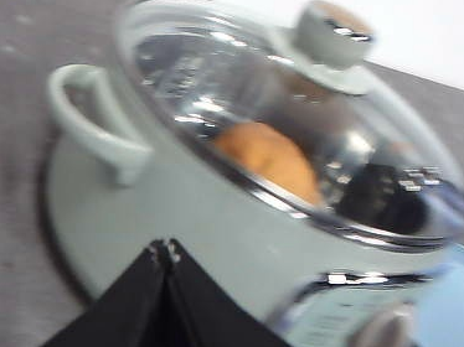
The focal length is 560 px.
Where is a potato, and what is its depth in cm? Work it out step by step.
Location: (267, 160)
Edge pixels: (229, 130), (318, 186)
Apparent span = √((318 - 229)² + (186 - 130)²) = 105 px
Physical span ≈ 6.9 cm
Distance = focal length · physical span / apparent span = 560 · 6.9 / 105 = 36.8 cm
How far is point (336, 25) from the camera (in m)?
0.304
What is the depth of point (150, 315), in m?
0.102
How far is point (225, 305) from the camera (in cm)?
9.6
